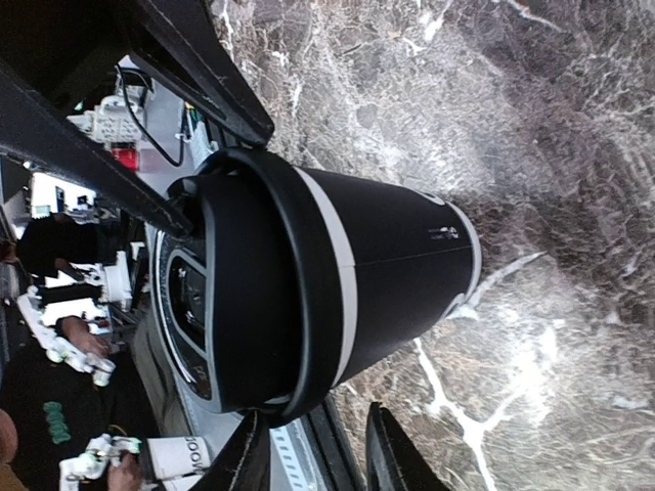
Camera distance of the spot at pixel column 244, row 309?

Close to 7.3 cm.

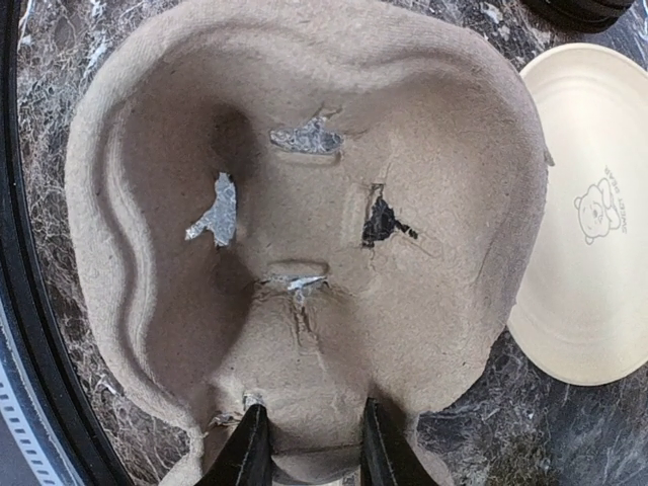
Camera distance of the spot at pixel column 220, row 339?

Close to 9.4 cm.

